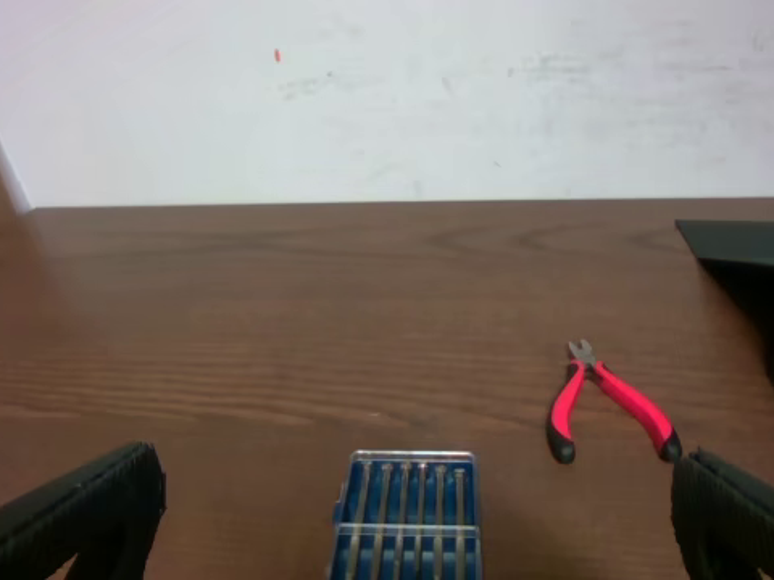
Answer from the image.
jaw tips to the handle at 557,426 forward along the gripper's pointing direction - 0.167 meters
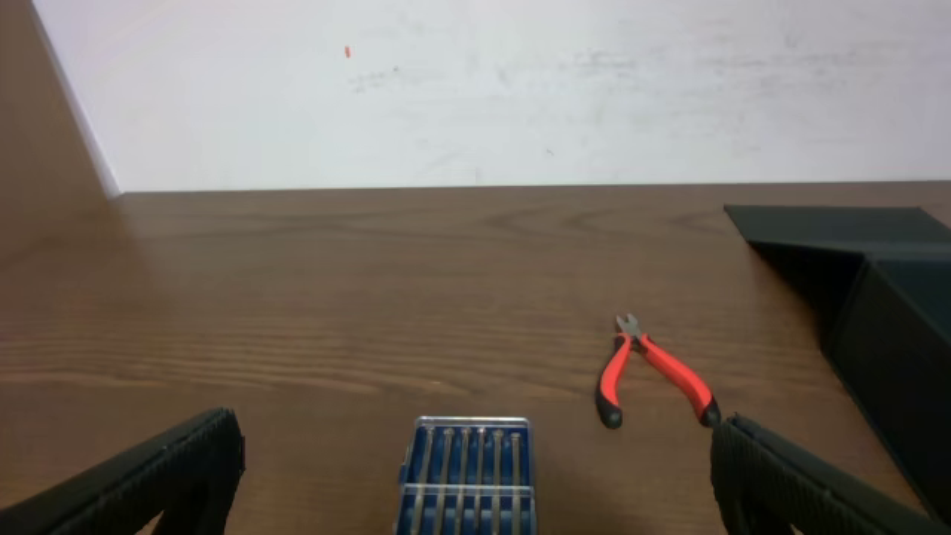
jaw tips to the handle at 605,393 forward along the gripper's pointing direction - 0.168 meters
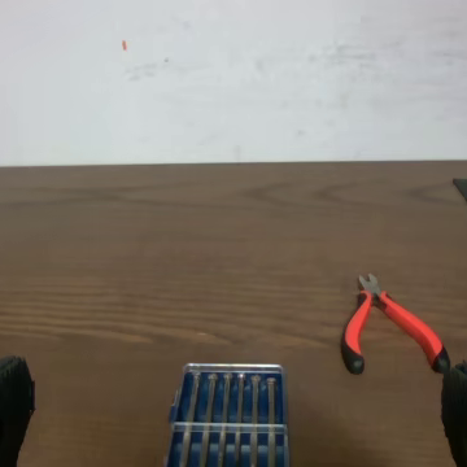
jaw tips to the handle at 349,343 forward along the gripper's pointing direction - 0.168 meters
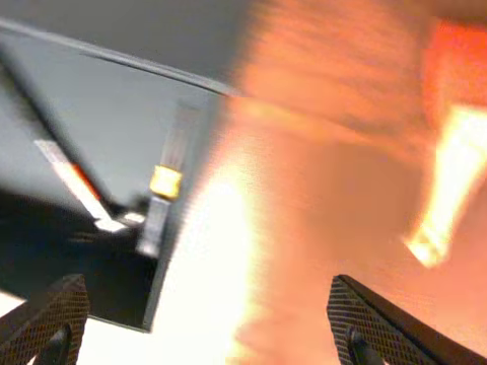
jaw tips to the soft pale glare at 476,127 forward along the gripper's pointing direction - 0.171 meters
